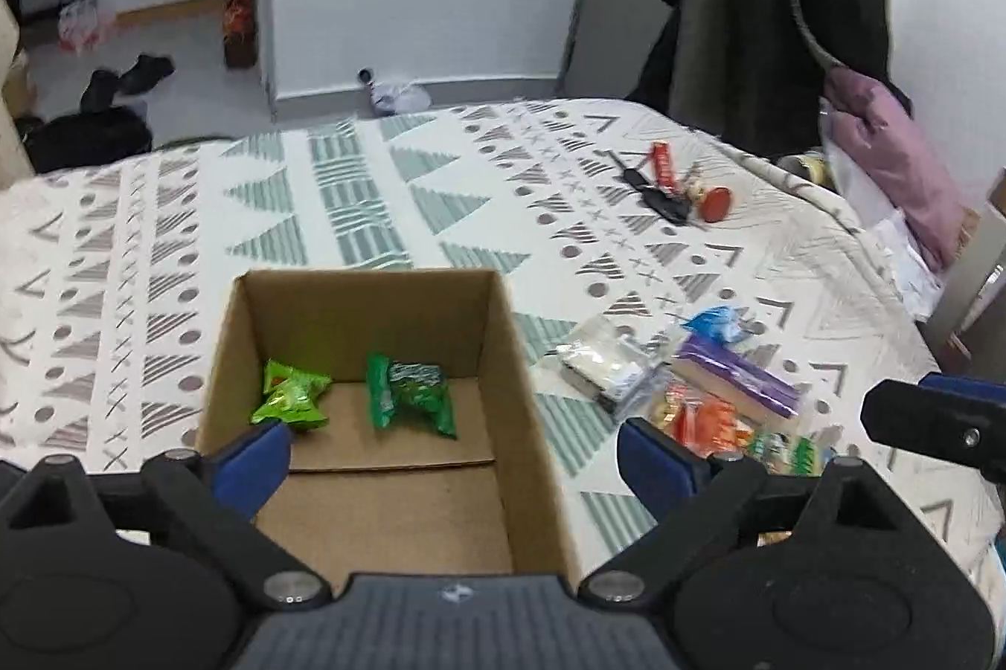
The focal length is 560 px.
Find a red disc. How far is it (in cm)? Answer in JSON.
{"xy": [715, 206], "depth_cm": 54.6}
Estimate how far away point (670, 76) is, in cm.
79.4
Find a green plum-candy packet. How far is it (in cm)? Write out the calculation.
Pixel: (396, 384)
Endpoints: (368, 390), (450, 400)
Span in the image = √((450 - 368)² + (400 - 390)²) = 83 px
Real span ≈ 5.2 cm
Depth = focal length × real span / span in the image = 560 × 5.2 / 83 = 35.1 cm
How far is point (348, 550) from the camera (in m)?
0.29
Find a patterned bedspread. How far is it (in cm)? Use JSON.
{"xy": [50, 314], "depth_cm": 39.7}
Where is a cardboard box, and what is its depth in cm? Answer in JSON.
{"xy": [405, 498], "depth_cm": 31.1}
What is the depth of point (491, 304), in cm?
33.0
